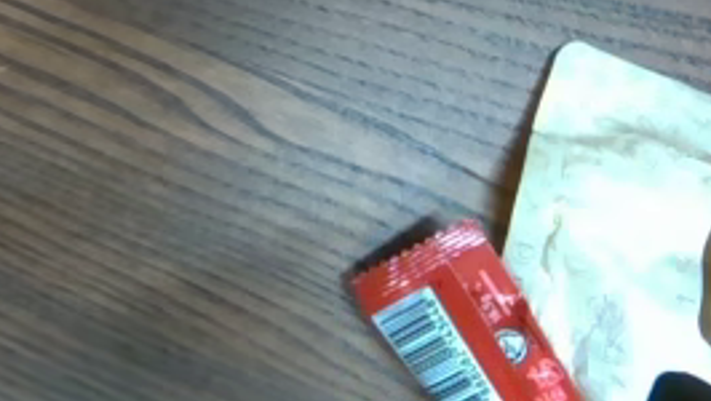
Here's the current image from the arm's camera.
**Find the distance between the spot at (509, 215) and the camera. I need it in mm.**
234 mm

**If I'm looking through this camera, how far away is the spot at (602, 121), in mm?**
233 mm

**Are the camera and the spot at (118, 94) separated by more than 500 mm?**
No

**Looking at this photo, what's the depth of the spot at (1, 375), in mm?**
212 mm

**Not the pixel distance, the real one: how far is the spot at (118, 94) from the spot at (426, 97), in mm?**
79 mm

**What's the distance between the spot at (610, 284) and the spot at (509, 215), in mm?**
29 mm

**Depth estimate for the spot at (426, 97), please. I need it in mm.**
230 mm

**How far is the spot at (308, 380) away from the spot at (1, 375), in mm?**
78 mm

